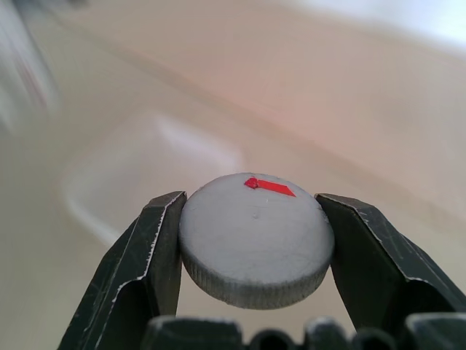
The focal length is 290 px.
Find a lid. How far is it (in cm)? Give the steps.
Position in the image: (255, 240)
Opposite edges: (180, 241), (333, 241)
Apparent size = 333 - 180 = 153 px
True size ≈ 4.4 cm
Depth = focal length * true size / apparent size = 290 * 4.4 / 153 = 8.3 cm
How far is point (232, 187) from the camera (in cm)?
10.0
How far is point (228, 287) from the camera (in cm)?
7.1
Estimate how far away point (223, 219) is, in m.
0.09
